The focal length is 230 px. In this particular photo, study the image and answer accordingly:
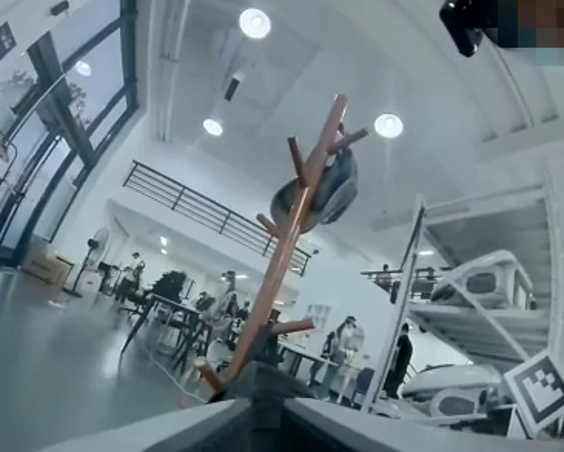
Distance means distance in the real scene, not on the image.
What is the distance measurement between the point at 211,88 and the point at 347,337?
19.841ft

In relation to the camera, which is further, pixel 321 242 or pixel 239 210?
pixel 321 242

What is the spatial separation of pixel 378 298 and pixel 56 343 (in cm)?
559.8

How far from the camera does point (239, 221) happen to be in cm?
671.0

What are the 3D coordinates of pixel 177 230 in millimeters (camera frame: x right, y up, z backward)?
(-2732, -43, -5880)

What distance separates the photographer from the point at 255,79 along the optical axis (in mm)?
4693

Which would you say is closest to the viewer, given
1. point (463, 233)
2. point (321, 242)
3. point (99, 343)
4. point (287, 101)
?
point (463, 233)

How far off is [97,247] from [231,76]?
14.176 feet

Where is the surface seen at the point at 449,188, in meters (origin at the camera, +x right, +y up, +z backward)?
(3.916, 1.039, -5.071)

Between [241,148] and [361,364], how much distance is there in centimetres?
606.5

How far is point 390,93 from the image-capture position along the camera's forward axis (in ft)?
13.054

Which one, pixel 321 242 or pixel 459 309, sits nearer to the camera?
pixel 459 309

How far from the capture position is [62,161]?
126.75 inches

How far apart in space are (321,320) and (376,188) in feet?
11.993

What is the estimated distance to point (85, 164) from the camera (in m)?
3.979

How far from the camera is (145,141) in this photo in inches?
233.58

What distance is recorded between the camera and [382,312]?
182.97 inches

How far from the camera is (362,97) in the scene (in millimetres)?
4317

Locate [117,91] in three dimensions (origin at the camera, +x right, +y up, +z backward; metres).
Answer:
(-3.198, 2.927, -4.032)

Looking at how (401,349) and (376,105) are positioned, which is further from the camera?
(376,105)

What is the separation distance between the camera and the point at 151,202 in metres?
5.769

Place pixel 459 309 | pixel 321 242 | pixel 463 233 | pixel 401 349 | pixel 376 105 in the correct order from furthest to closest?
1. pixel 321 242
2. pixel 376 105
3. pixel 401 349
4. pixel 463 233
5. pixel 459 309

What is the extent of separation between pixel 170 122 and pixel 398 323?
7009 millimetres
